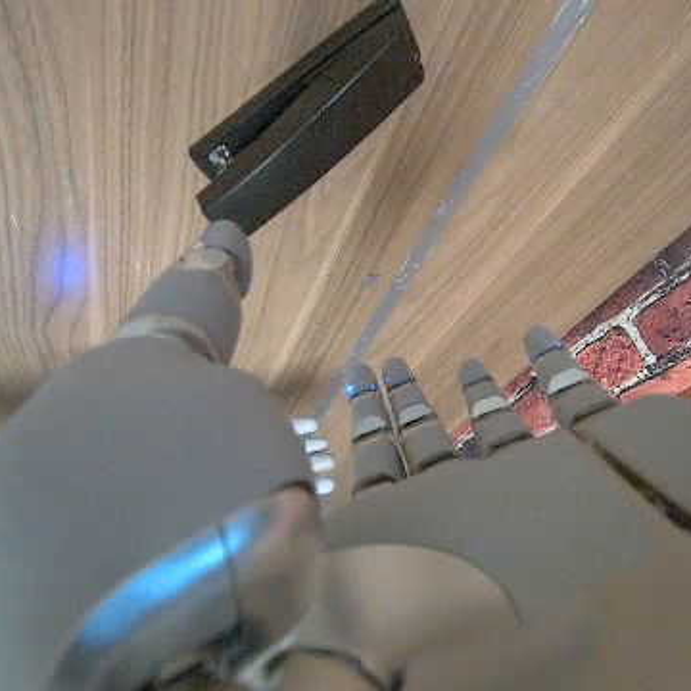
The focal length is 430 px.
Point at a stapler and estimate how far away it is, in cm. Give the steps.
Position in the image: (306, 116)
Edges: (199, 208), (413, 36)
Span in pixels = sqrt((413 - 199)**2 + (208 - 36)**2) = 275 px
Physical span ~ 14.4 cm
Depth = focal length * physical span / span in pixels = 430 * 14.4 / 275 = 22.5 cm
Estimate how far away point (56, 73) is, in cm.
23.5
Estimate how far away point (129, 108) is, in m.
0.255
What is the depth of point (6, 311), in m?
0.356
